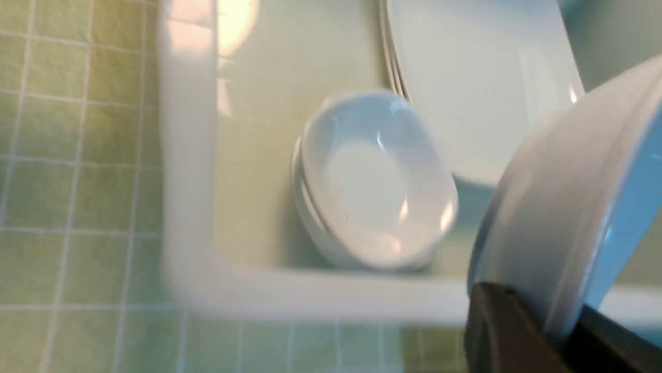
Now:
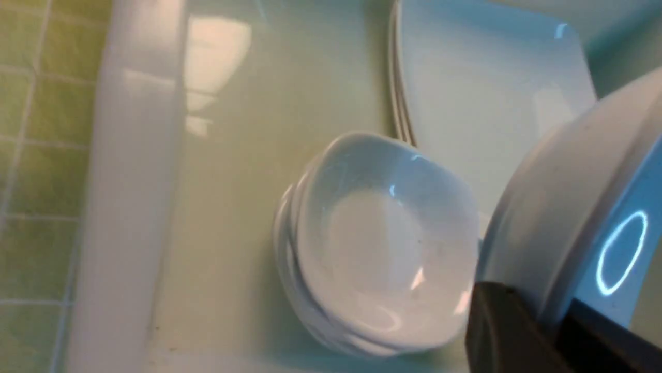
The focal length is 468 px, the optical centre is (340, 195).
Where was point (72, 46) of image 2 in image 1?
[115, 17]
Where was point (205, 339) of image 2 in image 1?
[238, 256]
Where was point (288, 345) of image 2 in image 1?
[305, 263]
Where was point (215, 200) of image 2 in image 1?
[240, 146]
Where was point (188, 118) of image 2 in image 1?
[214, 78]
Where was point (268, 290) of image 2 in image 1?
[288, 220]
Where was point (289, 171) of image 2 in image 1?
[302, 123]
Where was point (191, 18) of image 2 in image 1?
out of view
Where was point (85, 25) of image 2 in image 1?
out of view
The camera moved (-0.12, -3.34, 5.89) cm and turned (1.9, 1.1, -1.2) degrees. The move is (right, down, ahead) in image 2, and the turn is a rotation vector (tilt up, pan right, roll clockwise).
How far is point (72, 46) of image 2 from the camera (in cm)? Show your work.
Same point in image 1: (115, 17)
Lens distortion: small
Without the rotation = (115, 17) rotated by (-1.9, -1.1, 1.2) degrees = (110, 28)
Shift in x = 110 - 72 = 38 px
Pixels from centre = 110 - 340 = -230 px
Depth = (focal length · move right - pixels from centre · move ahead) / shift = (468 · (-0.12) - (-230) · 5.89) / 38 = (-56.16 - (-1354.7)) / 38 = 1298.54 / 38 = 34.2 cm
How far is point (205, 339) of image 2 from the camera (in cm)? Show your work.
Same point in image 1: (238, 256)
Lens distortion: small
Without the rotation = (238, 256) rotated by (-1.9, -1.1, 1.2) degrees = (227, 270)
Shift in y = 270 - 339 = -69 px
Pixels from centre = 270 - 195 = 75 px
Depth = (focal length · move down - pixels from centre · move ahead) / shift = (468 · (-3.34) - 75 · 5.89) / (-69) = (-1563.12 - 441.75) / (-69) = -2004.87 / (-69) = 29.1 cm
